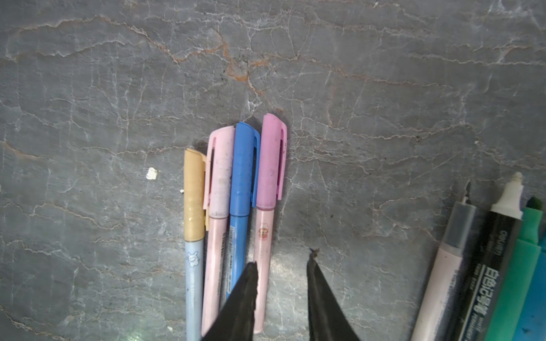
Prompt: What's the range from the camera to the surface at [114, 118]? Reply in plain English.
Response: About 0.144m from the camera.

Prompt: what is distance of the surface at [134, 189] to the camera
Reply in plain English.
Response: 0.144m or so.

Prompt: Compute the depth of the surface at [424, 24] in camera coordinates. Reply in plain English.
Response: About 0.130m from the camera.

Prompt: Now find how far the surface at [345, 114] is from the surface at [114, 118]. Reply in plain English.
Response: 0.169m or so.

